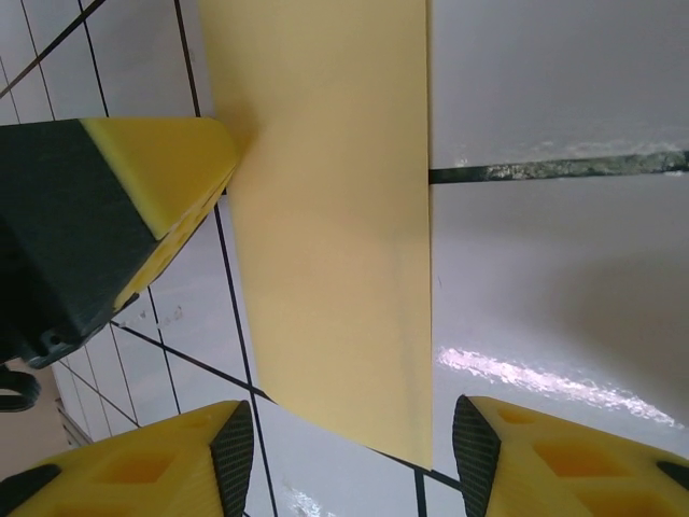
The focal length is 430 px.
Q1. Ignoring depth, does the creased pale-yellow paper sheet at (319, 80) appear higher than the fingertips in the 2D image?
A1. Yes

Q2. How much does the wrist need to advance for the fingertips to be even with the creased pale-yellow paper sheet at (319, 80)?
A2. About 77 millimeters

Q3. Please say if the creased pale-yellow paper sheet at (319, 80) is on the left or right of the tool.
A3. Left

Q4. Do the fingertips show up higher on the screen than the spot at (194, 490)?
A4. Yes

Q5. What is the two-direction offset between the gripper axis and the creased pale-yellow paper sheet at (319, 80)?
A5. Left: 10 millimeters; up: 64 millimeters

